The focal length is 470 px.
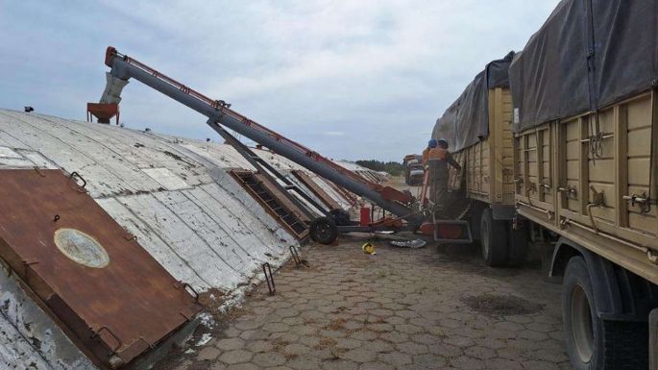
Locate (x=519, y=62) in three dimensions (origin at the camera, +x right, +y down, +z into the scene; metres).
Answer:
(2.15, -1.38, 5.31)

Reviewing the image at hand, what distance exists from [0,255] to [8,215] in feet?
1.83

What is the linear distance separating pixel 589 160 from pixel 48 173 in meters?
5.54

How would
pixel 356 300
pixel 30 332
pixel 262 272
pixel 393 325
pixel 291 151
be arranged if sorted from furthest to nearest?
pixel 291 151
pixel 262 272
pixel 356 300
pixel 393 325
pixel 30 332

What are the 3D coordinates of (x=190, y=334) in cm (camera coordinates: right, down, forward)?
(-147, 160, 500)

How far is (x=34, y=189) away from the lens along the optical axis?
4.90 m

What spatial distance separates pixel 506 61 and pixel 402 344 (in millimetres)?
4562

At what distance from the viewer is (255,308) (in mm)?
6020

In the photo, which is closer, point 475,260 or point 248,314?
point 248,314

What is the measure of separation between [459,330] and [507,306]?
3.86ft

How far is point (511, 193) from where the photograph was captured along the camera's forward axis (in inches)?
275

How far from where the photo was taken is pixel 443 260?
9039 mm

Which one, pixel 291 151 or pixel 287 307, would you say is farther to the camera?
pixel 291 151

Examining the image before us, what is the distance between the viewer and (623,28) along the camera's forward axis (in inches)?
109

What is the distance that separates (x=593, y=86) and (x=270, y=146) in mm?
9116

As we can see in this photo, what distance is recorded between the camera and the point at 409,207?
11750mm

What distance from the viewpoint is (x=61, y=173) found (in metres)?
5.69

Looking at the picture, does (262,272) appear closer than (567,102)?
No

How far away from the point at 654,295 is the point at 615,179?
0.96m

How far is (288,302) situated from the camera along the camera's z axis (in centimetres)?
630

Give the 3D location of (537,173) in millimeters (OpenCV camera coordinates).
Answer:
(2154, -119, 4848)

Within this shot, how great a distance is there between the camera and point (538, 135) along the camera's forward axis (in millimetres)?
4730

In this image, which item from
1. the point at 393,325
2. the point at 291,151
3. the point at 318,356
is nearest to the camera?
the point at 318,356
